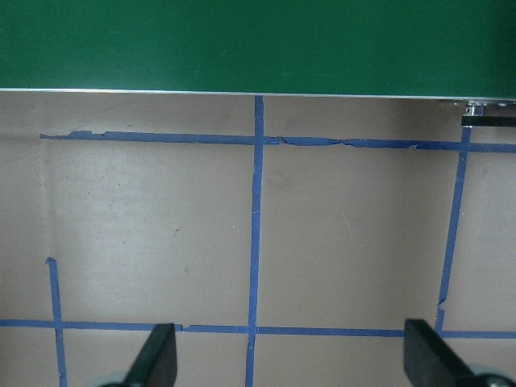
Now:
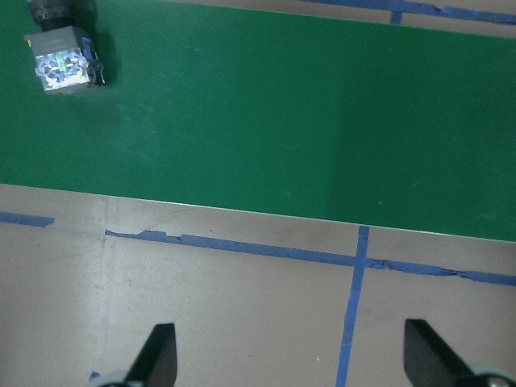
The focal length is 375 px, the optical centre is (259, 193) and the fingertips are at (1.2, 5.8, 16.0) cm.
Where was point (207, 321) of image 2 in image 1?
[137, 204]
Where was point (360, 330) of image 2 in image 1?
[266, 199]
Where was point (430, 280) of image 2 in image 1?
[319, 150]
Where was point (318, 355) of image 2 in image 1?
[233, 224]
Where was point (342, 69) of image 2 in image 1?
out of view
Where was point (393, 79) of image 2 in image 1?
out of view
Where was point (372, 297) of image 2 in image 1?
[272, 169]
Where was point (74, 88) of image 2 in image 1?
out of view
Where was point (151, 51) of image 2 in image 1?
out of view
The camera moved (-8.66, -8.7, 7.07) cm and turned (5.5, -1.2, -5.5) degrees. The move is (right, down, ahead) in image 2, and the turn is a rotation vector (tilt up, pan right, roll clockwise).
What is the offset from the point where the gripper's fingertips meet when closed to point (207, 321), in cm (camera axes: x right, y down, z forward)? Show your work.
Match in image 1: (137, 204)
Lens distortion: small
With the camera's turn undone = (137, 204) rotated by (-5.5, 1.2, 5.5) degrees = (143, 229)
Parallax in y = 229 - 321 = -92 px
Pixels from centre = 229 - 193 = 36 px
Depth = (focal length · move down - pixels from centre · move ahead) / parallax = (375 · (-8.7) - 36 · 7.07) / (-92) = (-3262.5 - 254.52) / (-92) = -3517.02 / (-92) = 38.2 cm
Right of the camera = (x - centre x) · depth / focal length = (207 - 259) · 38.2 / 375 = -5.3 cm
Down from the camera = (y - centre y) · depth / focal length = (321 - 193) · 38.2 / 375 = 13.0 cm
From the fingertips = (right, down, depth) - fingertips = (-5.3, 13.0, 38.2) - (1.2, 5.8, 16.0) = (-6.5, 7.2, 22.2) cm
Between the fingers? no
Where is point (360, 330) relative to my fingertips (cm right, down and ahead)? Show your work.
Match in image 1: (266, 199)
Lens distortion: small
With the camera's turn undone = (266, 199) rotated by (-5.5, 1.2, 5.5) degrees = (272, 236)
Parallax in y = 236 - 330 = -94 px
Pixels from centre = 236 - 193 = 43 px
Depth = (focal length · move down - pixels from centre · move ahead) / parallax = (375 · (-8.7) - 43 · 7.07) / (-94) = (-3262.5 - 304.01) / (-94) = -3566.51 / (-94) = 37.9 cm
Right of the camera = (x - centre x) · depth / focal length = (360 - 259) · 37.9 / 375 = 10.2 cm
Down from the camera = (y - centre y) · depth / focal length = (330 - 193) · 37.9 / 375 = 13.8 cm
From the fingertips = (right, down, depth) - fingertips = (10.2, 13.8, 37.9) - (1.2, 5.8, 16.0) = (9.0, 8.0, 21.9) cm
Between the fingers? no
